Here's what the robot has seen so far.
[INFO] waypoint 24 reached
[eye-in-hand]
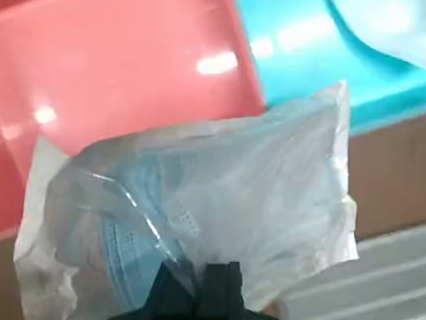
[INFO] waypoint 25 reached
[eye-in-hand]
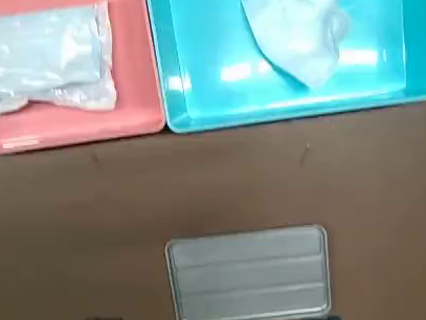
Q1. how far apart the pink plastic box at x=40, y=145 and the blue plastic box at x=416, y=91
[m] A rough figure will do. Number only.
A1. 0.47

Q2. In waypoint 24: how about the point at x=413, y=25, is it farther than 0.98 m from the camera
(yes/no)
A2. No

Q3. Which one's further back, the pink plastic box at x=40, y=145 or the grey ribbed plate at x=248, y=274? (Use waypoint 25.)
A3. grey ribbed plate

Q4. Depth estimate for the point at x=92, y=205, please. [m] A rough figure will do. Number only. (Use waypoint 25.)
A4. 0.60

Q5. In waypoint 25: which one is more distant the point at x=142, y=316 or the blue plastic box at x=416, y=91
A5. point at x=142, y=316

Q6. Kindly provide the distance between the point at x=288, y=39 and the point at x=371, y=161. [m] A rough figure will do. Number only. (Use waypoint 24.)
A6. 0.18

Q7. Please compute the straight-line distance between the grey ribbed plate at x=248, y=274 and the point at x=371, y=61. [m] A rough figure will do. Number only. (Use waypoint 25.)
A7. 0.34

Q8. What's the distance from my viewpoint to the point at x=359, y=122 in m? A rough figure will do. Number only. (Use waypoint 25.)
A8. 0.55

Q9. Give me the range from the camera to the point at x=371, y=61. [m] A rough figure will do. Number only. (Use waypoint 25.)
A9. 0.54

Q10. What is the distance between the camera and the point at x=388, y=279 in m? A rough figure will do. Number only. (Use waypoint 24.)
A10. 0.50

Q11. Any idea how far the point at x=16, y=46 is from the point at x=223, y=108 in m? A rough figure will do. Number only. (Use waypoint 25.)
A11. 0.28

